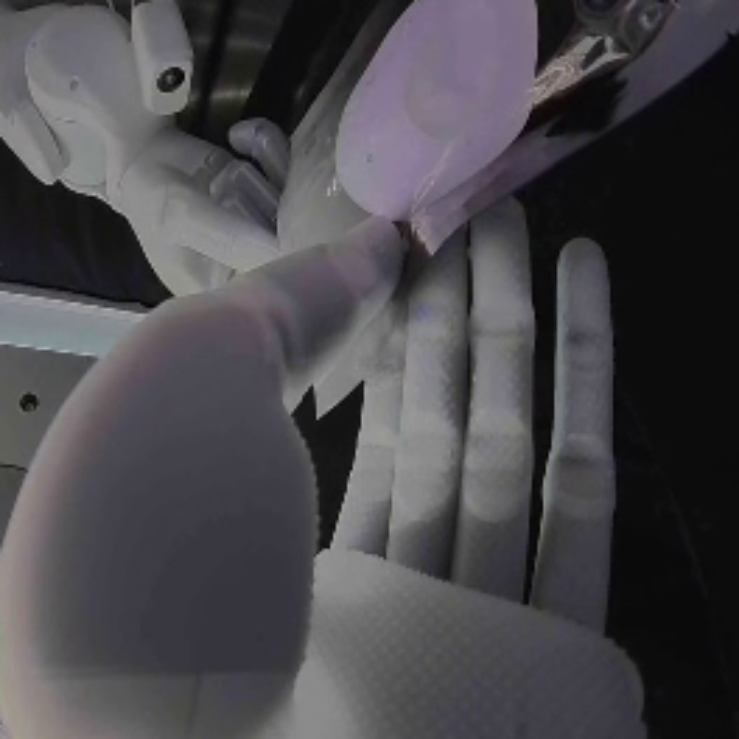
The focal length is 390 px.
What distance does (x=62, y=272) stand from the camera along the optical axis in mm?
1144

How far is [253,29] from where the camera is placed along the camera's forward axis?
2.952 feet

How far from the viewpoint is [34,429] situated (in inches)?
39.72

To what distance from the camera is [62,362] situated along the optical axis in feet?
3.81

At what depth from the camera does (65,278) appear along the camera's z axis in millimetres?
1165

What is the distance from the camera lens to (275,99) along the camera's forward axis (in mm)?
1077

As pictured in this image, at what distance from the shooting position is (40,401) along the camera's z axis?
3.451ft

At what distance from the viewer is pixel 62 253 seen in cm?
108.3

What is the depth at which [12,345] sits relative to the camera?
1.03 m
